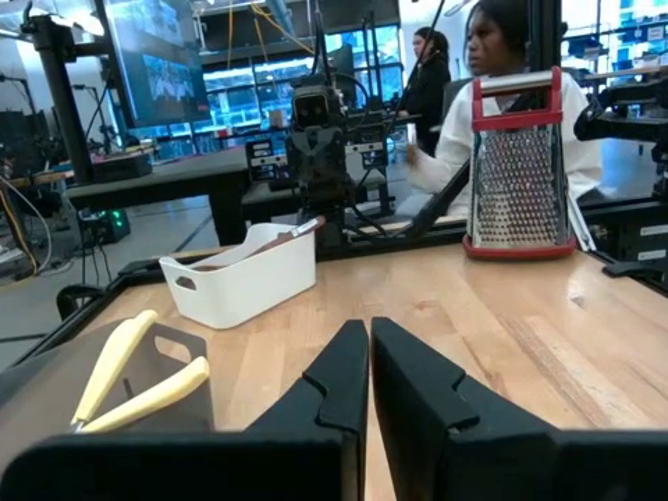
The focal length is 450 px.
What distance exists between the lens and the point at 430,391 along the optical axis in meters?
0.07

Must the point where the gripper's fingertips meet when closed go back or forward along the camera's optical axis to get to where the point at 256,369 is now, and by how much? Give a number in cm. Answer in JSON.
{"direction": "forward", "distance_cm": 35.6}

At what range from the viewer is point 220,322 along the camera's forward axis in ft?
1.83

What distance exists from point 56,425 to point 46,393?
0.03 m

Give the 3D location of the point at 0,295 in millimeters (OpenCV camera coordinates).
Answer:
(-2770, 375, 3628)

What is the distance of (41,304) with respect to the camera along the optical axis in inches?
131.16

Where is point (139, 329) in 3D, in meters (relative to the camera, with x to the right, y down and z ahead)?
(-0.172, 0.070, 0.392)

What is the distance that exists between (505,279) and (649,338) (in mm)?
192

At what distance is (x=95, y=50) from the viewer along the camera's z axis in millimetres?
1174

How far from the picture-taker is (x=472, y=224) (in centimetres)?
67.8

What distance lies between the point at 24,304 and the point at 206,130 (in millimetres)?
2087

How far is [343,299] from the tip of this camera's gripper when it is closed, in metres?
0.50

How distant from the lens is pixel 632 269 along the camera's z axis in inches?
22.13

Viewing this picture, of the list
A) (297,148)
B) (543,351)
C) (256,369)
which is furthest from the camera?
(297,148)

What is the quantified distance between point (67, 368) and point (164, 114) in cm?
91.3

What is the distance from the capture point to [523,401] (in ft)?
1.19

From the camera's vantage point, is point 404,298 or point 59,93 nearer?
point 404,298

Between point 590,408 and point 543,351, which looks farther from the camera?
point 543,351

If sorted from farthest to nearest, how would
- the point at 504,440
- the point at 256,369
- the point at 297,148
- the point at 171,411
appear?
the point at 297,148 > the point at 256,369 > the point at 171,411 > the point at 504,440

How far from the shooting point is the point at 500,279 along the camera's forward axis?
1.972 ft

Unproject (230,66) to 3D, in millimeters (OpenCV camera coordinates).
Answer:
(-952, -1691, 4110)

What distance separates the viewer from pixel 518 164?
2.055 feet

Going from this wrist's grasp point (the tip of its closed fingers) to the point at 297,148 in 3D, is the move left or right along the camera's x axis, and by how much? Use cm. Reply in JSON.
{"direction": "left", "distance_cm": 5.3}

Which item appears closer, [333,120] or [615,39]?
[333,120]

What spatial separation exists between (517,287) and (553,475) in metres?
0.57

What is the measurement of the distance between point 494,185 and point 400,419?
61.6 centimetres

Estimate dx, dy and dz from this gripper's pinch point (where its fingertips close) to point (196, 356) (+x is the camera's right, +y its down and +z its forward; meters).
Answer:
(-0.118, 0.066, 0.252)
